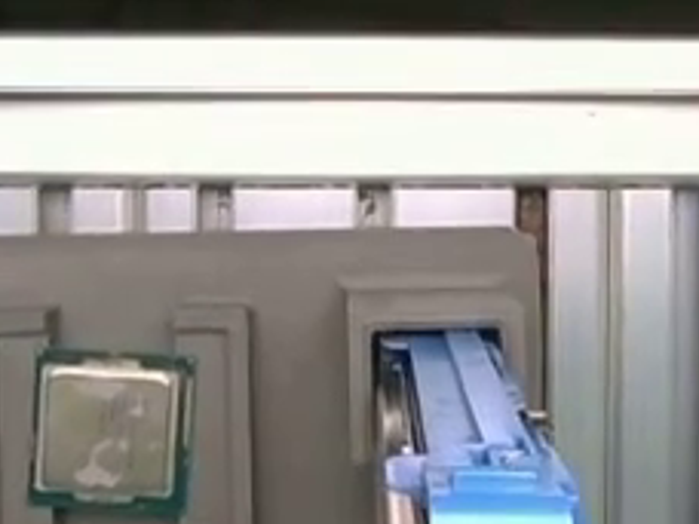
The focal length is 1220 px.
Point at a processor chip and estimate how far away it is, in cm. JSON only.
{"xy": [111, 415], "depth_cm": 28.1}
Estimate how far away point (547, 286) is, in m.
0.305
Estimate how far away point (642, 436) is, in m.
0.306
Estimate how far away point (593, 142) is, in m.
0.305
